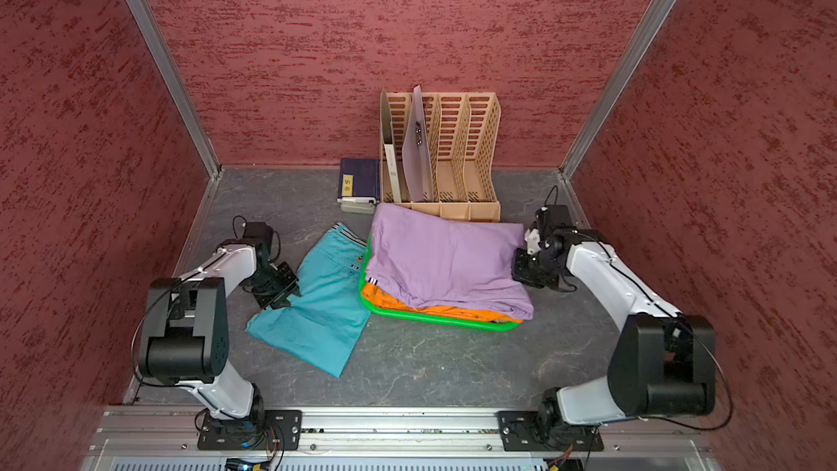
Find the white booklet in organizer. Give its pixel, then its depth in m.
(392, 171), 0.926 m
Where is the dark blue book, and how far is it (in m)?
(361, 175), 1.218 m
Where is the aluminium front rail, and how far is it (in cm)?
(657, 459), 77.3 cm
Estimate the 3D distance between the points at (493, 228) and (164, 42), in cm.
94.7
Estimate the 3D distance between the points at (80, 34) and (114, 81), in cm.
11.1
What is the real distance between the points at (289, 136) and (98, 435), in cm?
85.3
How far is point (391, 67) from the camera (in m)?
0.984
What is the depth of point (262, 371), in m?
0.835
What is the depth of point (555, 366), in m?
0.843
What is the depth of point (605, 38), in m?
0.929
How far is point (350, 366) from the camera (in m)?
0.839
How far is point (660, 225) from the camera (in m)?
0.870
